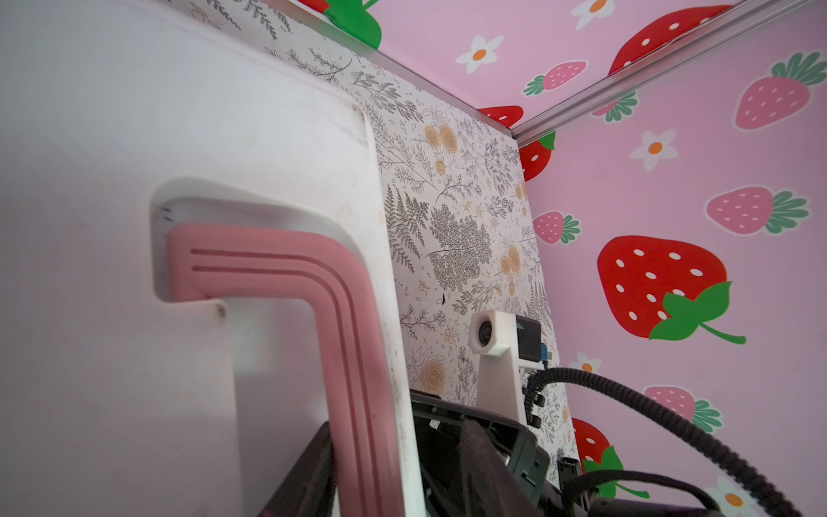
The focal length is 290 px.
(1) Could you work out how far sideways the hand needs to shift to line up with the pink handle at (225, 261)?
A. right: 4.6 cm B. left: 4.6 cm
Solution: B
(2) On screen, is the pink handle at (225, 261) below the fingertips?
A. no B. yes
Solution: A
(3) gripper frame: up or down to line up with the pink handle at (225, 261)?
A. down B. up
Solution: B
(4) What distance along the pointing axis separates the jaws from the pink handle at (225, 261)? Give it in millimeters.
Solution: 10 mm
